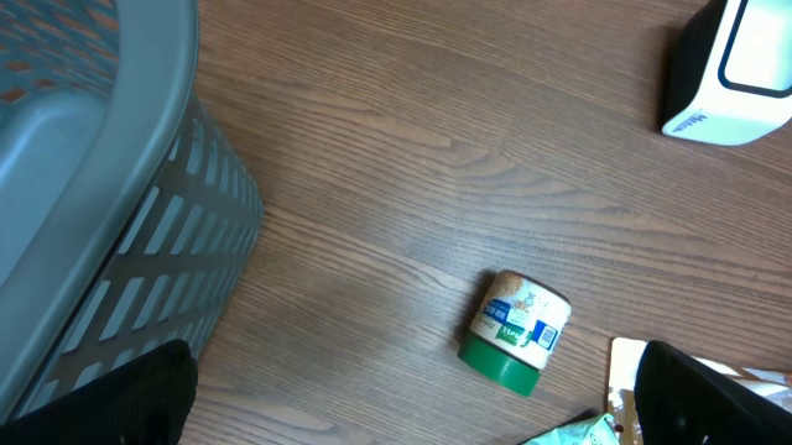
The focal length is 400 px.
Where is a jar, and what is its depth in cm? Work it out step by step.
Pixel: (521, 319)
Endpoints: (491, 378), (539, 283)
Size in pixels = √((539 - 491)² + (378 - 283)²) = 106 px
True size ≈ 8.2 cm
Depth = focal length × true size / size in pixels = 400 × 8.2 / 106 = 30.9 cm
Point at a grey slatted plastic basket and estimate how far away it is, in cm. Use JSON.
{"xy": [97, 254], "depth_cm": 9.7}
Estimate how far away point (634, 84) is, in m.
0.407
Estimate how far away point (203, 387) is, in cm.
35.2
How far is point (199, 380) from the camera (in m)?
0.353
